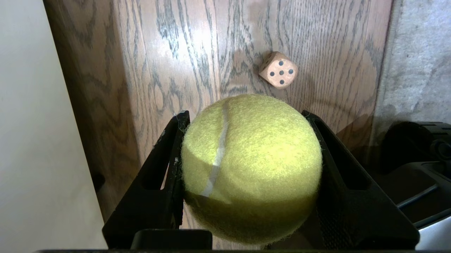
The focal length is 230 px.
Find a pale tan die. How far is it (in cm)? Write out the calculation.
Position in the image: (277, 71)
Opposite edges: (266, 60), (292, 81)
Apparent size = √((292 - 266)² + (81 - 60)²) = 33 px
Actual size ≈ 5.6 cm
Distance = focal length × actual size / apparent size = 230 × 5.6 / 33 = 39.0 cm
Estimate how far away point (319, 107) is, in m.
0.445
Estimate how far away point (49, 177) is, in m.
0.281
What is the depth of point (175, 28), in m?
0.390
